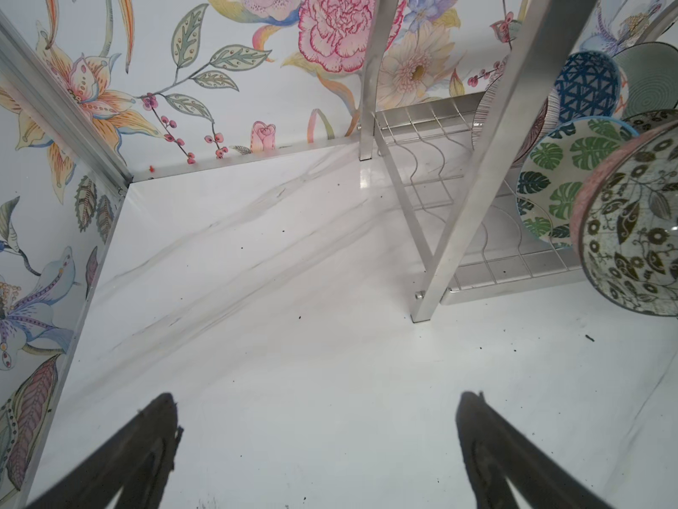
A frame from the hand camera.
(1) Find the depth of the point at <619, 45>.
(1) 80 centimeters
(2) 121 centimeters
(3) 184 centimeters
(4) 53 centimeters
Solution: (4) 53 centimeters
(2) Is the point at <406, 102> more than 32 centimeters from where the picture was taken?
(1) Yes
(2) No
Solution: (1) Yes
(3) Tell me if the point at <154, 427> is nearer to the camera than 5.7 centimeters.
(1) Yes
(2) No
Solution: (2) No
